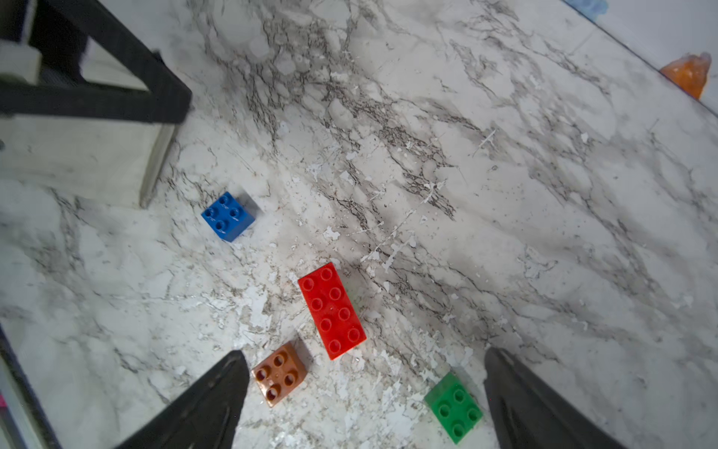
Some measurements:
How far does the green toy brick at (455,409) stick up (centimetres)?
2.3 centimeters.
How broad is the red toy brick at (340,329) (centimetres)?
3.1 centimeters.
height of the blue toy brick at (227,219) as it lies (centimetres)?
2.4 centimeters.
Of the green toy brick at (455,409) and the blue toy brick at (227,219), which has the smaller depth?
The green toy brick.
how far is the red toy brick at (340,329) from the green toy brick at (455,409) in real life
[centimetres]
11.0 centimeters.
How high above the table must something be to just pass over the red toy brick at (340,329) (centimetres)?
4.3 centimeters.
